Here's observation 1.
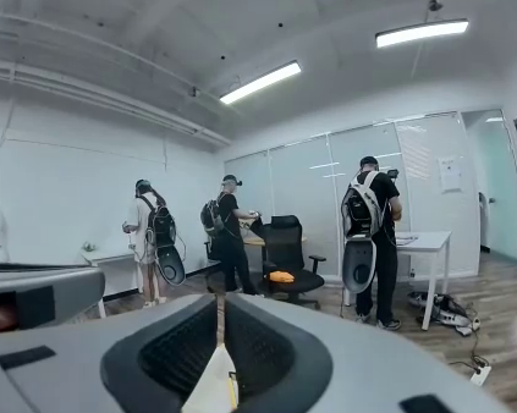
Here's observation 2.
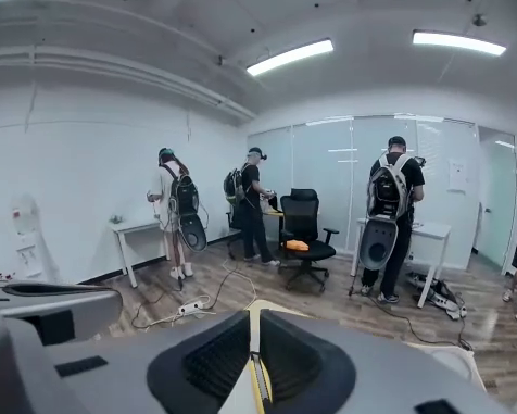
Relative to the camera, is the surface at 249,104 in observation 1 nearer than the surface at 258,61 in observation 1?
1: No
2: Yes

1

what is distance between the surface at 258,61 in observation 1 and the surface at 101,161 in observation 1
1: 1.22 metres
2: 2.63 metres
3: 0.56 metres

2

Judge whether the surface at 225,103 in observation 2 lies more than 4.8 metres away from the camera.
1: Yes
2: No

2

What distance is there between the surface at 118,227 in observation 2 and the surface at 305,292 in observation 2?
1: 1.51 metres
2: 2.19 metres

2

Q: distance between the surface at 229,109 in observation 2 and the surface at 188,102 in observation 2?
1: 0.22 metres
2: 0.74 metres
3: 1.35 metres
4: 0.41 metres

2

